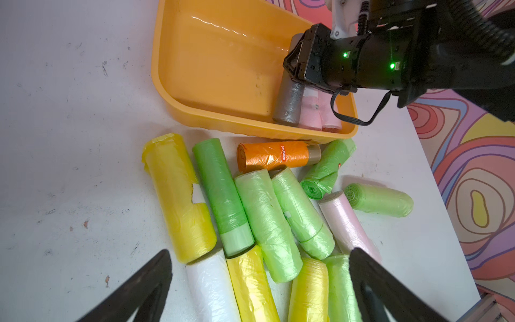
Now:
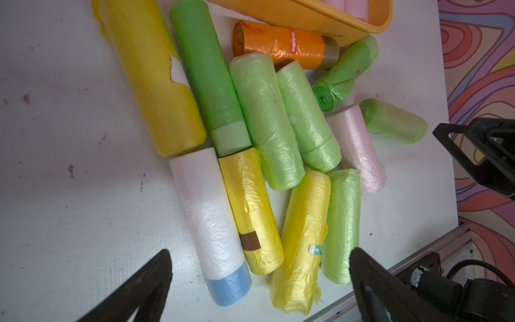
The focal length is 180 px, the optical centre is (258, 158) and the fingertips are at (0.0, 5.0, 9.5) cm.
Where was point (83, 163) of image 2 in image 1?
[117, 272]
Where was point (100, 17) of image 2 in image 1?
[147, 163]
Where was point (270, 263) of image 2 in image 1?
out of view
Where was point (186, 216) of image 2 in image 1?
[197, 318]
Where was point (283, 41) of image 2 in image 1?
[275, 154]
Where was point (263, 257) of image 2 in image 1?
out of view
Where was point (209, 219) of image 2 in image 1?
out of view
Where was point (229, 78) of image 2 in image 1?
[235, 189]
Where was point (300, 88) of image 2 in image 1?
[291, 189]
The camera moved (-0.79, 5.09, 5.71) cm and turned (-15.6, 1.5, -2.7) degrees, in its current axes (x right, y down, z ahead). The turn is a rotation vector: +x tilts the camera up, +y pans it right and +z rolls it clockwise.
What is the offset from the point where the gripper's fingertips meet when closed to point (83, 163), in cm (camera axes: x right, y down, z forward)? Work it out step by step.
Match in image 1: (117, 272)
Lens distortion: small, but non-square pixels can throw off triangulation
Depth by eye ≈ 16.3 cm
Right of the camera = (x - centre x) × depth / focal length = (83 - 258) × 16.3 / 180 = -15.8 cm
Down from the camera = (y - centre y) × depth / focal length = (163 - 158) × 16.3 / 180 = 0.5 cm
Offset = (right, down, depth) - fingertips = (-15.8, 0.5, 16.3) - (0.0, 5.0, 9.5) = (-15.8, -4.5, 6.8) cm
Between the fingers? no
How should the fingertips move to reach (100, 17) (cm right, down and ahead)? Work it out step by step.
Match in image 1: (147, 163)
Lens distortion: small, but non-square pixels can throw off triangulation
Depth by eye ≈ 15.0 cm
Right of the camera ≈ -13.2 cm
Down from the camera ≈ -11.1 cm
Offset = (right, down, depth) - fingertips = (-13.2, -11.1, 15.0) - (0.0, 5.0, 9.5) = (-13.2, -16.1, 5.5) cm
Between the fingers? no
